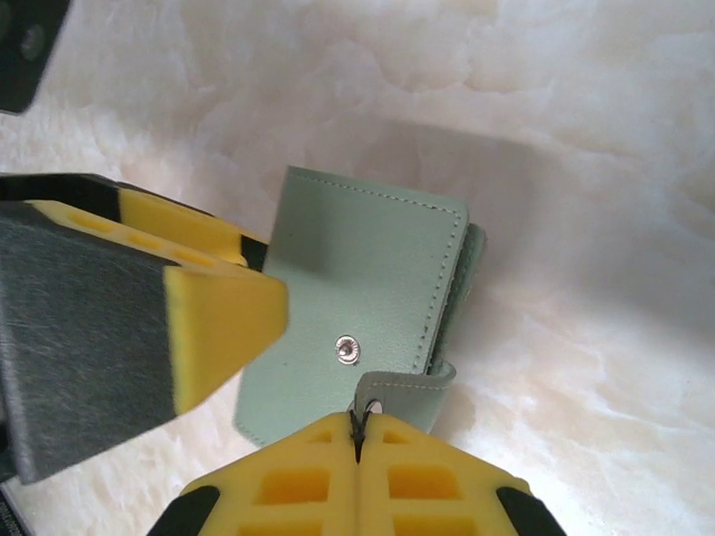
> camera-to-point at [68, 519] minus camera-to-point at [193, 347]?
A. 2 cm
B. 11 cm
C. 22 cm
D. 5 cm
C. 22 cm
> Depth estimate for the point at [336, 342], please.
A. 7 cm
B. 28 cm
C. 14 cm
C. 14 cm
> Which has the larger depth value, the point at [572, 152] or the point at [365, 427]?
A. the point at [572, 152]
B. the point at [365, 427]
A. the point at [572, 152]
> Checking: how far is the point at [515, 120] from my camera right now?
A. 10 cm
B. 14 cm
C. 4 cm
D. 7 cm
B. 14 cm
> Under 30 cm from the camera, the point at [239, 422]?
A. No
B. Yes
B. Yes
